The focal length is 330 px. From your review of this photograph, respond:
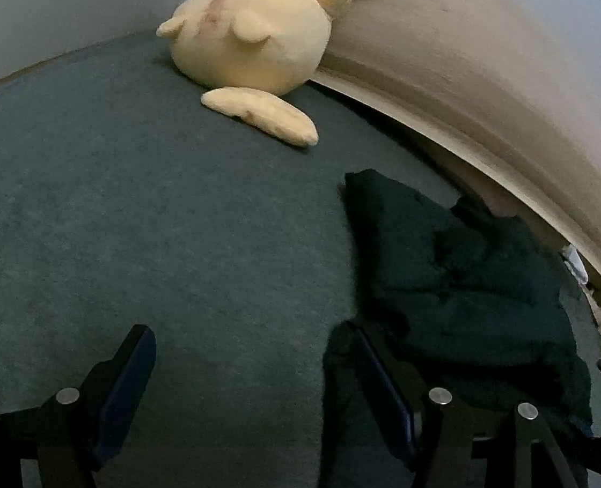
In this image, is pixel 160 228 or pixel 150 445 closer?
pixel 150 445

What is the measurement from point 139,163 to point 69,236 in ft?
0.303

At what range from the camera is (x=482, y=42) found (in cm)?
46.9

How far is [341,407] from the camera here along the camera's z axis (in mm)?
190

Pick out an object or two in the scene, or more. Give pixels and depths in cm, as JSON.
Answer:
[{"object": "beige padded headboard", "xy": [466, 53], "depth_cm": 46.8}]

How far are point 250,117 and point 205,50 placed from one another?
101 mm

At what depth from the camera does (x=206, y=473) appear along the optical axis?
131mm

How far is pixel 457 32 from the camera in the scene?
466mm

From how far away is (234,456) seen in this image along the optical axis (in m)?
0.144

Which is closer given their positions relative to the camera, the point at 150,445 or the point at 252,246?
the point at 150,445

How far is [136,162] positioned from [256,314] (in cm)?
15.5

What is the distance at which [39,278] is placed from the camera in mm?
145

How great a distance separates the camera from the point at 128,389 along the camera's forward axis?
8.0cm

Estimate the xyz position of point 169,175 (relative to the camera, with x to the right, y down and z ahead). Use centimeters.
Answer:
(-10.5, -5.6, 24.6)

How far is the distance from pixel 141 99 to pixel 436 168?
537 millimetres

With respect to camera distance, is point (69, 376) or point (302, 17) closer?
point (69, 376)

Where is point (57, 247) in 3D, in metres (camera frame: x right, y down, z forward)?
(-0.148, 0.002, 0.162)

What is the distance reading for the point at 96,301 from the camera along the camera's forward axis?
15.7 centimetres
